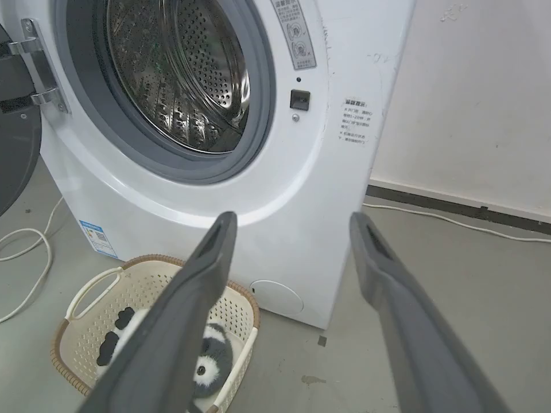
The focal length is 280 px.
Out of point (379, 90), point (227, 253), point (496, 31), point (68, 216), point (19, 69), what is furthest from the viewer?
point (68, 216)

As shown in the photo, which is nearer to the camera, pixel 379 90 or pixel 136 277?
pixel 379 90

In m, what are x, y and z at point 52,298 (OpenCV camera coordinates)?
(-0.525, 0.217, 0.661)

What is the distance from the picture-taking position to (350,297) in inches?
26.29

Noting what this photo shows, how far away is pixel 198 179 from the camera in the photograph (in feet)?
1.515

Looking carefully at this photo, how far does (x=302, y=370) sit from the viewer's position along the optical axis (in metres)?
0.546

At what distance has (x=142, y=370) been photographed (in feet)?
0.187

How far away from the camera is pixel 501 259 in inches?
29.28

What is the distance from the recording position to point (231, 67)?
0.711 metres

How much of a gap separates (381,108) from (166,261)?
1.569 feet

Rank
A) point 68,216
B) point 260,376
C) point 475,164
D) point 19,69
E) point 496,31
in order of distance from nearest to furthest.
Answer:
point 19,69 → point 260,376 → point 496,31 → point 475,164 → point 68,216

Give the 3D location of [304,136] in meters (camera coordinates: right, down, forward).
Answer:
(0.036, -0.088, 0.349)

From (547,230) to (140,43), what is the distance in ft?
3.842

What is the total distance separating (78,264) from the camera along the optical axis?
73.5 centimetres

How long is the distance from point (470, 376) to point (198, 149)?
0.550m

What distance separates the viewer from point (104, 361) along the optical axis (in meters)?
0.439

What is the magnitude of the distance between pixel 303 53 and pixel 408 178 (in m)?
0.713

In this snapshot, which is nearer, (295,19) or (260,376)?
(295,19)

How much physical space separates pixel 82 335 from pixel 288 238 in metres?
0.395

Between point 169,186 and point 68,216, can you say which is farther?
point 68,216

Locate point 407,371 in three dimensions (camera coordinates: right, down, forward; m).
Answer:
(0.029, 0.037, 0.060)

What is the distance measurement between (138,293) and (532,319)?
2.911ft

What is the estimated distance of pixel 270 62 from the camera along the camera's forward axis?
12.48 inches
